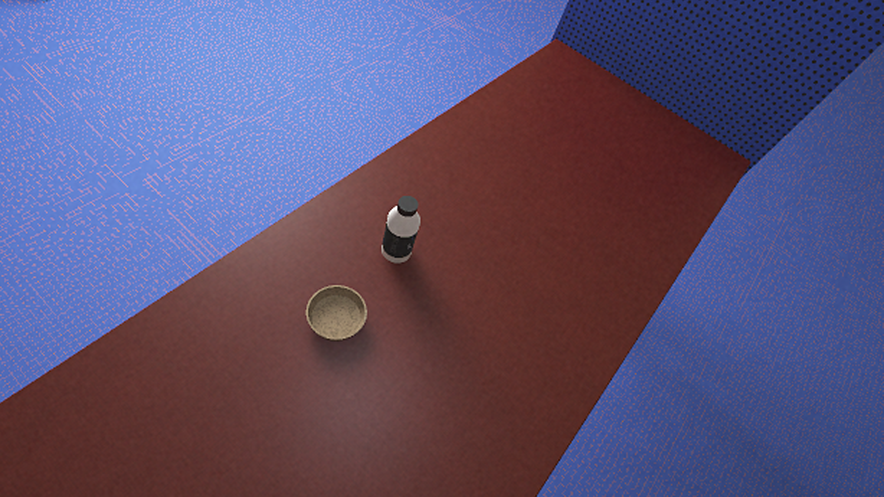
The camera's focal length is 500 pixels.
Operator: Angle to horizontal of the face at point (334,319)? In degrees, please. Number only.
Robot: 0
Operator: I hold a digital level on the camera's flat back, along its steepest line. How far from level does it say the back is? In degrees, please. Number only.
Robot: 36
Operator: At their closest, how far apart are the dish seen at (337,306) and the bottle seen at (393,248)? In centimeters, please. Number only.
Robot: 9.1
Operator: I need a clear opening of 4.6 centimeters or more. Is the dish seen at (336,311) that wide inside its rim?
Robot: Yep
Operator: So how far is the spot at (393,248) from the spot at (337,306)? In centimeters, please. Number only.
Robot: 12.6
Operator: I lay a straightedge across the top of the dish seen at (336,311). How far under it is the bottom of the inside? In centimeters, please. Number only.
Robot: 1.8
